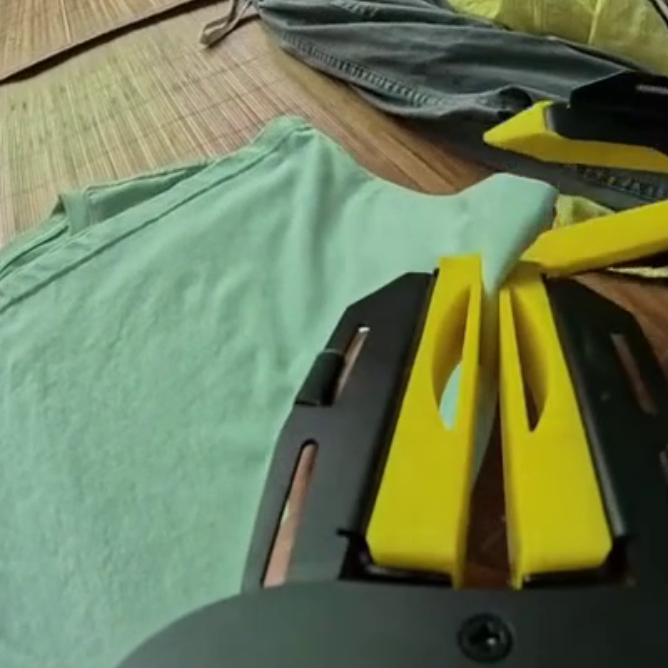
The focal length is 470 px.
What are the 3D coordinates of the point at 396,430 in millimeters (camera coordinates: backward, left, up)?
(-82, -10, -17)

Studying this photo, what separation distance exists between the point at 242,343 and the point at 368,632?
28.4 cm

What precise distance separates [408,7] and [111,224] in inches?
13.42

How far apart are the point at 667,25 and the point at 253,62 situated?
1.570ft

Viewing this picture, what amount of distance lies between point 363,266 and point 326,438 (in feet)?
0.898

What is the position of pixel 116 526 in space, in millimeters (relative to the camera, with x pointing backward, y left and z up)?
(-271, 137, -115)

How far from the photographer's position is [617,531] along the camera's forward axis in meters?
0.058

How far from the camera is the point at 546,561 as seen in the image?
0.059 meters

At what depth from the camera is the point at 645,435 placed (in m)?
0.068

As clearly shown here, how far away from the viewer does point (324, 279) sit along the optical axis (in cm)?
34.7

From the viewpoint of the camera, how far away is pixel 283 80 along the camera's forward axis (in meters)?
0.494

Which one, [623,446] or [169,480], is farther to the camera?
[169,480]

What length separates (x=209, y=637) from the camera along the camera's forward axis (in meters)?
0.056

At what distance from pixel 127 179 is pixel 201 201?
0.082 m

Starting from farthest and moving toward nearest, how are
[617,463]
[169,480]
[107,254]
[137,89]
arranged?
[137,89], [107,254], [169,480], [617,463]

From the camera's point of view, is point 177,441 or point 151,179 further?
point 151,179

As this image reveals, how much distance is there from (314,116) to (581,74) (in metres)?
0.268

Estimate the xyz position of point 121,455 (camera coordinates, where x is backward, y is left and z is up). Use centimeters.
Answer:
(-29.5, 13.9, -7.7)

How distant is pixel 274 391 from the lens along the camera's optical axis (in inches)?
12.08

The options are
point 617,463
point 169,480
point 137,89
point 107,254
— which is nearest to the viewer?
point 617,463

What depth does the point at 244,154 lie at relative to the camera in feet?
1.364

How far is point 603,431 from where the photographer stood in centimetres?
7.1

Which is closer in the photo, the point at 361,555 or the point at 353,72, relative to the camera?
the point at 361,555
